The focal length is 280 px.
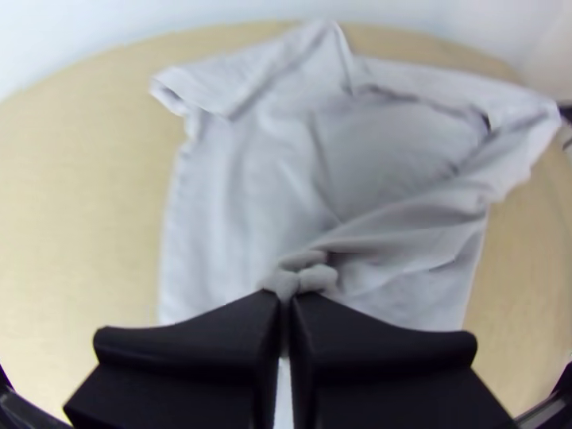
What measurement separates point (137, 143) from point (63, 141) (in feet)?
0.355

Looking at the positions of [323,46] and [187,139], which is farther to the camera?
[323,46]

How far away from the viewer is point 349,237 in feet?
0.695

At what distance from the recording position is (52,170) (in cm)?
21.8

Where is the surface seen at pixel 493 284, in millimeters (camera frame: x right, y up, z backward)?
(232, -78, -234)

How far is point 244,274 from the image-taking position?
8.18 inches

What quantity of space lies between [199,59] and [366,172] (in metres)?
0.243

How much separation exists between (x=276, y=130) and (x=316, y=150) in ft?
0.142

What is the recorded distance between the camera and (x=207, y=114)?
0.261 meters

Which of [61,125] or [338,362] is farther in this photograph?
[61,125]

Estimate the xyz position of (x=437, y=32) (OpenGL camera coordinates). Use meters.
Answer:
(0.335, 0.406, -0.438)

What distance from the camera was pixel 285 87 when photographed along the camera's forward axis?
28.5cm

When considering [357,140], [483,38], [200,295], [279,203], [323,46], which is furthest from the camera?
[483,38]

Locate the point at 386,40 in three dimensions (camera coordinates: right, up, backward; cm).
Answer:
(16.5, 28.8, -36.3)

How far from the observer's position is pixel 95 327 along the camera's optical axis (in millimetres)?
177

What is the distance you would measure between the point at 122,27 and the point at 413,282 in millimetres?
486

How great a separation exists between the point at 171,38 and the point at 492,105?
49.2 centimetres

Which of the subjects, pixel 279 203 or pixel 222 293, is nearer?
pixel 222 293

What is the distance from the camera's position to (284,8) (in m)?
0.345

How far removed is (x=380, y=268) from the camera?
217 millimetres

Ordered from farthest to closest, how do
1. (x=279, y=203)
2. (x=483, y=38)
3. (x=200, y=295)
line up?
(x=483, y=38), (x=279, y=203), (x=200, y=295)

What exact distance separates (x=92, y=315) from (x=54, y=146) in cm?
20.2

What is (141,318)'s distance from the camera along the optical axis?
0.612ft
